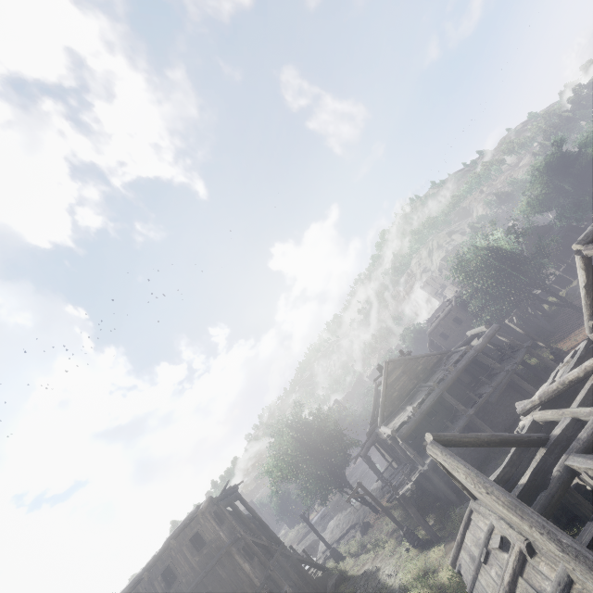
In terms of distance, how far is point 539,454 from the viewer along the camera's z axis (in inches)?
409

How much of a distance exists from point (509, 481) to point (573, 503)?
2668mm

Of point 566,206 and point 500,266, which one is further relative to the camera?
point 566,206

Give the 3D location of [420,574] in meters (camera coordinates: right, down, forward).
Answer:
(6.45, 14.51, 15.45)

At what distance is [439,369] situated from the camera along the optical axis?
22906mm

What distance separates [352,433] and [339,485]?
39.0 meters

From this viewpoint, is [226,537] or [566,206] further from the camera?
[566,206]

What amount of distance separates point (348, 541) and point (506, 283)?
28936 millimetres

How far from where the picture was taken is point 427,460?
19375mm

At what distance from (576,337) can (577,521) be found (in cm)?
1865

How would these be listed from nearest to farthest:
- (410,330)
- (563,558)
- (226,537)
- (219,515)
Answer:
(563,558), (226,537), (219,515), (410,330)

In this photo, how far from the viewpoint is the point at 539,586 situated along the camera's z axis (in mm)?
7090

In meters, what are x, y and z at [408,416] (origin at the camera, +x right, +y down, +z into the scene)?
(8.48, 9.12, 22.53)

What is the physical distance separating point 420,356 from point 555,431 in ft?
46.0

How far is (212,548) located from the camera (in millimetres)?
18266

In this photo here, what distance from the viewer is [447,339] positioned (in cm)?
3278

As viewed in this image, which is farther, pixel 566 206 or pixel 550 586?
pixel 566 206

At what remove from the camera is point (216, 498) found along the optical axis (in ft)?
68.6

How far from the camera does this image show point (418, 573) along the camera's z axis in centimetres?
1551

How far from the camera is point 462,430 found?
21359 millimetres

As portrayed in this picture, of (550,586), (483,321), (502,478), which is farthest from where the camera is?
(483,321)

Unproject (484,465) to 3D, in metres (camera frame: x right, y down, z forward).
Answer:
(12.42, 11.19, 19.62)

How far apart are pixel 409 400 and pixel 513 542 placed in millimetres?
14741
